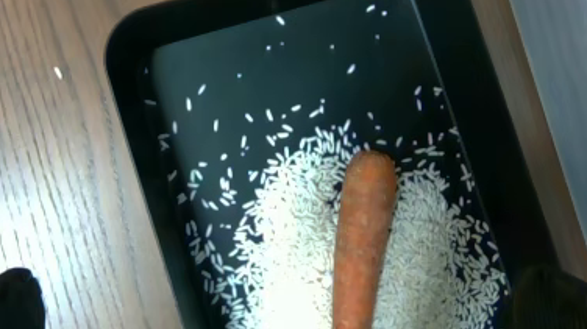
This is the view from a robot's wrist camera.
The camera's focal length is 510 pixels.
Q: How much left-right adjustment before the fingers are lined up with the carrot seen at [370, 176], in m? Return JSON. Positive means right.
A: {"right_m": 0.049}
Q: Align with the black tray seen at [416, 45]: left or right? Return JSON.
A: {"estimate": "right"}
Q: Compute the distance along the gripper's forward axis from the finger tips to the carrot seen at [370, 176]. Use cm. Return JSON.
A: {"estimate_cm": 14.9}
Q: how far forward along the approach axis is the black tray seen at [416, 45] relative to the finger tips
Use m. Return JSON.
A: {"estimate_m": 0.213}
